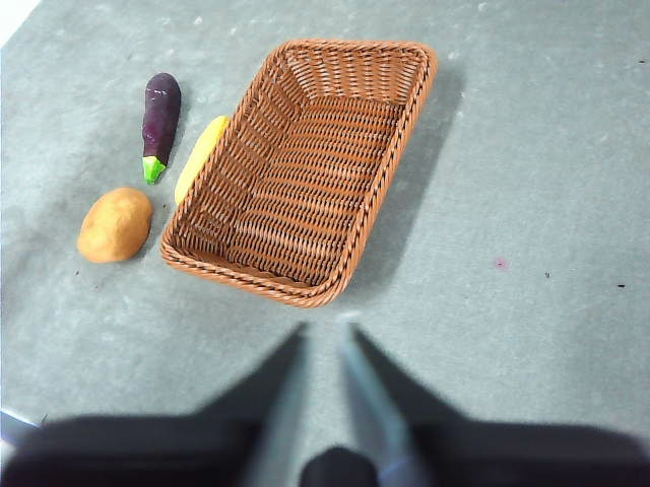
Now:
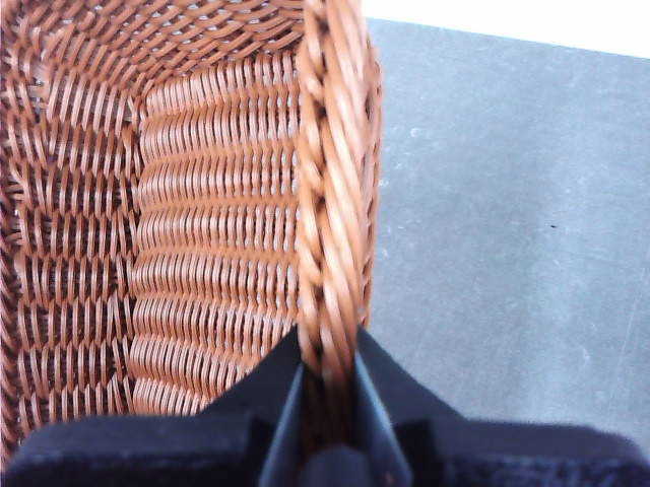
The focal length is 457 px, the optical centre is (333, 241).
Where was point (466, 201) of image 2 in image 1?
[541, 54]
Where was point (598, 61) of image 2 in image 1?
out of view
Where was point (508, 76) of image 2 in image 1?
out of view
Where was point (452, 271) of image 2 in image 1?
[530, 118]
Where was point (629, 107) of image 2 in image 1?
out of view
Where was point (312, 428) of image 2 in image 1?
on the gripper
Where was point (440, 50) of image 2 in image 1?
out of view
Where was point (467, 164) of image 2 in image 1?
[539, 22]
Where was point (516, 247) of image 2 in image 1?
[600, 85]
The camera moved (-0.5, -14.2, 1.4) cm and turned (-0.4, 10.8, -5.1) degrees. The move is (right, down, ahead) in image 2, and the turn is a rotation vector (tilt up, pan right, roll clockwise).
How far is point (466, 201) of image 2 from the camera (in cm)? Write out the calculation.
Same point in image 1: (541, 54)
Lens distortion: small
With the camera's turn undone = (541, 54) rotated by (0.4, -10.8, 5.1) degrees = (459, 77)
Disparity in y = 77 - 201 = -124 px
Pixels from centre = 77 - 241 = -164 px
Depth = (focal length * move down - pixels from centre * move ahead) / disparity = (457 * (-14.2) - (-164) * 1.4) / (-124) = (-6489.4 - (-229.6)) / (-124) = -6259.8 / (-124) = 50.5 cm
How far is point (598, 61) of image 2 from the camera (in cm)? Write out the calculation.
Same point in image 1: out of view, so can't triangulate
Estimated depth: about 59.2 cm
